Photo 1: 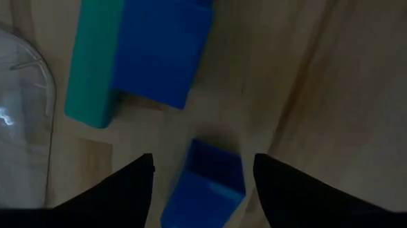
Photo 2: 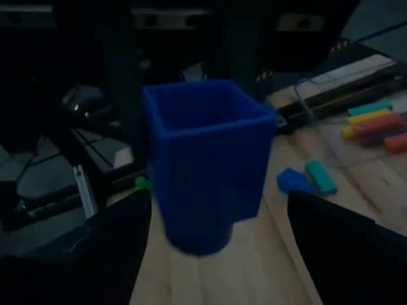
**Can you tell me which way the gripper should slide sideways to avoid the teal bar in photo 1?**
right

